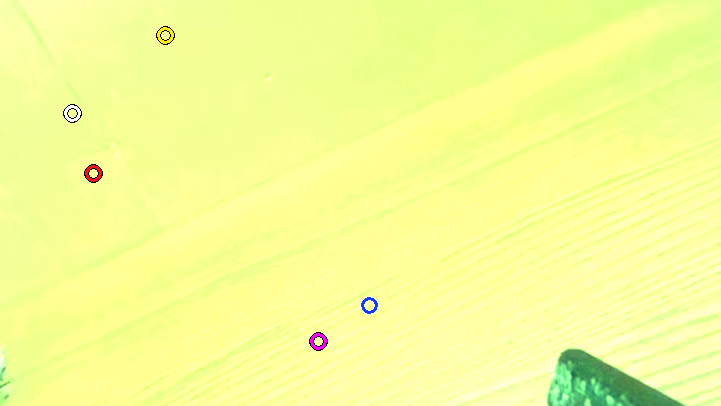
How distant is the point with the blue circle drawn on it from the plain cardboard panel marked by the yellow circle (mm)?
355 millimeters
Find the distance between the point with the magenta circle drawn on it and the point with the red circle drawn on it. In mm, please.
369 millimeters
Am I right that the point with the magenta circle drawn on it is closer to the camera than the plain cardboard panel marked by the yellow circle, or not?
yes
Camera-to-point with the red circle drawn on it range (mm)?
598 millimeters
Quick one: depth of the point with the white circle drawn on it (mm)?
565 millimeters
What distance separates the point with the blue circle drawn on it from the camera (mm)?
397 millimeters
